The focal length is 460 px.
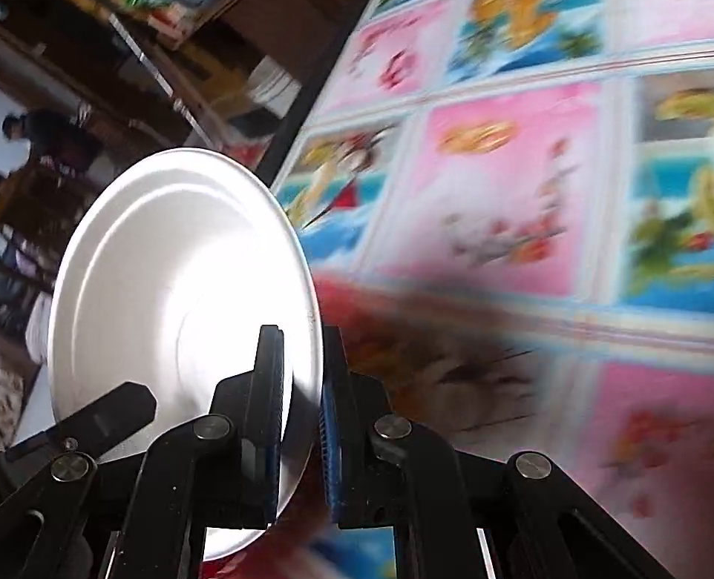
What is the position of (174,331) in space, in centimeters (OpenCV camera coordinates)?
(-7.6, 1.9, 18.1)

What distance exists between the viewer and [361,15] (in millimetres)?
449

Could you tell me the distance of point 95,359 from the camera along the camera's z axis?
169mm

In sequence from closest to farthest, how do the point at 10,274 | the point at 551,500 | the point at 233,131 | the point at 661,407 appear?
the point at 551,500 → the point at 661,407 → the point at 10,274 → the point at 233,131

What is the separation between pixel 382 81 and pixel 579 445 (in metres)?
0.314

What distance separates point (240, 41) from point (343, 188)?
1.949 m

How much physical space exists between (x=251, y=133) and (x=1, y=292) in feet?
10.286

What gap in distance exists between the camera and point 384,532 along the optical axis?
0.182 meters

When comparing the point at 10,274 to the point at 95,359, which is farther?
the point at 10,274

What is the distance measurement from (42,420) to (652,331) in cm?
384.3

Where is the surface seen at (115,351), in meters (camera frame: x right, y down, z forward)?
(-0.101, 0.029, 0.174)

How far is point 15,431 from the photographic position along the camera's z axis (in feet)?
10.776

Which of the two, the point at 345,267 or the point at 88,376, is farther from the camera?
the point at 345,267

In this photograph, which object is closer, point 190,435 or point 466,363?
point 190,435

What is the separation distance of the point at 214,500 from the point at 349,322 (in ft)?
0.624

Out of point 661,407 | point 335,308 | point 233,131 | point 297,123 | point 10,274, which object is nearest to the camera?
point 661,407

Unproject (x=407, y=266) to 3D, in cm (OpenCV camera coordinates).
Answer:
(2.7, -1.2, 25.0)

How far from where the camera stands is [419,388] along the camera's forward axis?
20.9 centimetres

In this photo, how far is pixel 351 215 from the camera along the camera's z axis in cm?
30.2

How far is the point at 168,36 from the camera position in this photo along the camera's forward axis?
1672 mm

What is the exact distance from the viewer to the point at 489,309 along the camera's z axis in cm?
20.4

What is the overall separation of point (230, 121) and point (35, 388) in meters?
3.026

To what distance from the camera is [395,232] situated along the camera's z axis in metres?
0.267
